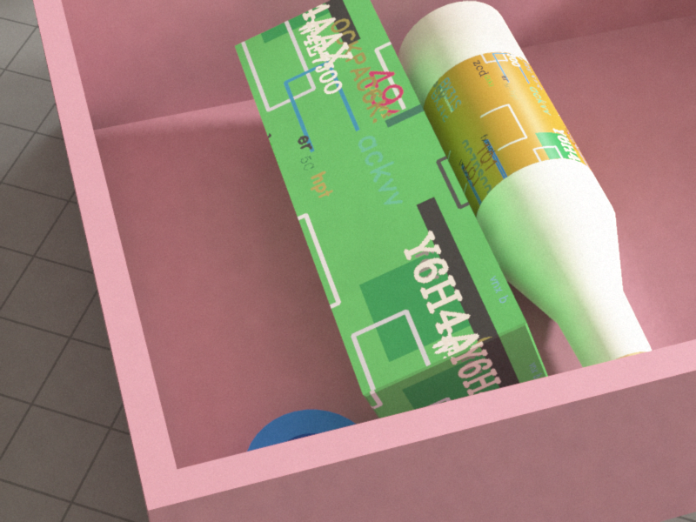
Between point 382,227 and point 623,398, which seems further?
point 382,227

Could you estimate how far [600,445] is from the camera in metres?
0.44

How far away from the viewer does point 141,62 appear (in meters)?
0.62

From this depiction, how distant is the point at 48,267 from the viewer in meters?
0.59

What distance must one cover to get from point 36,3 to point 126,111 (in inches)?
4.71

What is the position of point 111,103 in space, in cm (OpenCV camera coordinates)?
(-12.2, -8.1, 63.8)

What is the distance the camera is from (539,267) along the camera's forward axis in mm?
542

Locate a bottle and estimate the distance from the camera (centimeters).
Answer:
(523,177), 55.6 centimeters

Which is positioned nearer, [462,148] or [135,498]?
[135,498]

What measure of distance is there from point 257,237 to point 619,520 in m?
0.22

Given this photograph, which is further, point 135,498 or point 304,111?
point 304,111

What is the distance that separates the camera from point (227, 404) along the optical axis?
544 millimetres

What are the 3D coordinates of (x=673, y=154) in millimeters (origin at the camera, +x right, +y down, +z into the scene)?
(171, -56, 647)

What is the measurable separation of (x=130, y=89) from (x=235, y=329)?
149mm

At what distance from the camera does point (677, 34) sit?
0.71 m

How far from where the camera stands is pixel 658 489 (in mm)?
489

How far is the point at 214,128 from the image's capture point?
651 mm

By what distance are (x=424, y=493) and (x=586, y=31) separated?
1.186 feet
